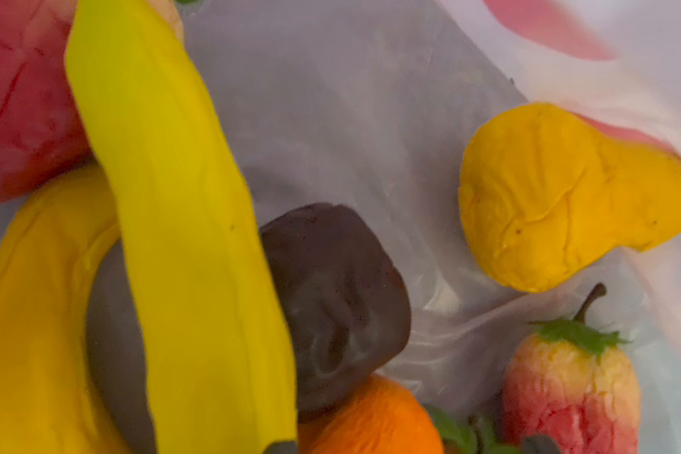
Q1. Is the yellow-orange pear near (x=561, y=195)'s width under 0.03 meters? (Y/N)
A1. N

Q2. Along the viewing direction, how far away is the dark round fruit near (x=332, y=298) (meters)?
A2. About 0.142 meters

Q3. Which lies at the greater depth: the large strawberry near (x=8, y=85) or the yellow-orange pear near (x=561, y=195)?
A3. The yellow-orange pear

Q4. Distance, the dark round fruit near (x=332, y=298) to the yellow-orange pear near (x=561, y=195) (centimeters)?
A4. About 8.1 centimeters

